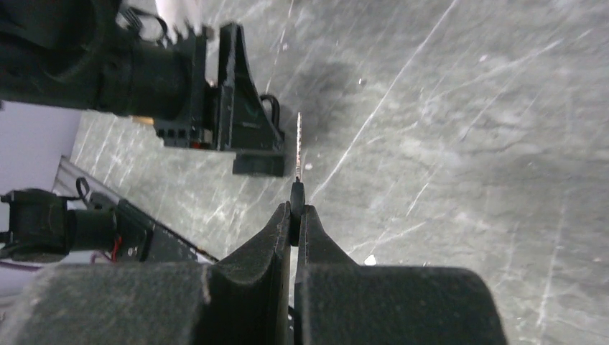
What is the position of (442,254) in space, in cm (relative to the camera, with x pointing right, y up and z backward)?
(9.9, -6.2, -23.2)

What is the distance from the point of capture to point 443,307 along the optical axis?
0.03 m

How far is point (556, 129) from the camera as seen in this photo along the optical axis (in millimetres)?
204

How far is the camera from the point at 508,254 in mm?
209

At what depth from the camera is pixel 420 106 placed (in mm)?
256

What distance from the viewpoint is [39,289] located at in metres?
0.03

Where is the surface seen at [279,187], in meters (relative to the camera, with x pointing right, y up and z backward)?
(-0.032, -0.018, -0.325)

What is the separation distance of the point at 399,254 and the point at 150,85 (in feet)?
0.74

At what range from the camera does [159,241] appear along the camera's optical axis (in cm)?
43.0

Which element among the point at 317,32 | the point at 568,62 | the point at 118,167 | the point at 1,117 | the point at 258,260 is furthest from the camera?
the point at 1,117

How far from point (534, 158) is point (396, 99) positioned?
0.11 metres

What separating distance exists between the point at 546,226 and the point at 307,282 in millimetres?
229

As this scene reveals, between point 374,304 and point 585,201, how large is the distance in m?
0.23

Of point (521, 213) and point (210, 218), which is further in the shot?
point (210, 218)

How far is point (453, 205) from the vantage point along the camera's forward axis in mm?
232

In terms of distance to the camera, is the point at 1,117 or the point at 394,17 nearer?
the point at 394,17

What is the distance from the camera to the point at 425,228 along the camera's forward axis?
0.24 m

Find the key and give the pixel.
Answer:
(298, 147)
